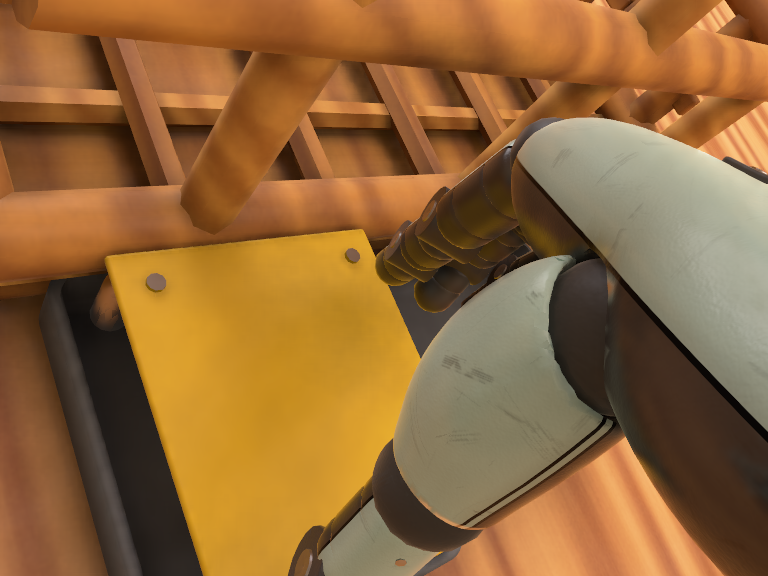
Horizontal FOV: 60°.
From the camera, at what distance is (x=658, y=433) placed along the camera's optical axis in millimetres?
70

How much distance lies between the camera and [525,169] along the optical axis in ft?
0.39

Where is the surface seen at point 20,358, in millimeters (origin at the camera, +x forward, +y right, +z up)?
(227, -125, -24)

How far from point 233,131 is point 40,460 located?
0.413 ft

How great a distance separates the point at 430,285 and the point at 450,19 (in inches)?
3.30

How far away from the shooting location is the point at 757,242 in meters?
0.07

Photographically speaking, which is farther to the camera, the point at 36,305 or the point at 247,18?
the point at 36,305

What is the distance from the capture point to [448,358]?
9.9 cm

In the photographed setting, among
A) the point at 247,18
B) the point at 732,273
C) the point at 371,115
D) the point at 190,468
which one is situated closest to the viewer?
the point at 732,273

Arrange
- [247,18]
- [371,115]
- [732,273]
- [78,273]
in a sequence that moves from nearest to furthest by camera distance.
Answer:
1. [732,273]
2. [247,18]
3. [78,273]
4. [371,115]

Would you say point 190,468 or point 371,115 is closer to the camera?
point 190,468

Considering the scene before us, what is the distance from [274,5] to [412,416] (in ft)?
0.29

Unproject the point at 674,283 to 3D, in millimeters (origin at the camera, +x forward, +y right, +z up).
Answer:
(74, 32, 1)

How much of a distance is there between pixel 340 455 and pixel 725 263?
0.16 m

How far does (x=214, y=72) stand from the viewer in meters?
0.30

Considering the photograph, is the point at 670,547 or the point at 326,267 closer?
the point at 326,267

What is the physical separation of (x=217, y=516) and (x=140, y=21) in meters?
0.13

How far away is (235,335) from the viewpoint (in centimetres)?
21.0

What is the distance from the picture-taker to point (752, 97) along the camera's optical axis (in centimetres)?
31.3

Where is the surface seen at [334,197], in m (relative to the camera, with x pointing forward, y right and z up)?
(0.254, -0.019, 0.035)

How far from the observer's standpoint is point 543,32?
0.629ft

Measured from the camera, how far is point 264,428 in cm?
20.0

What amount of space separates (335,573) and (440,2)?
0.436ft
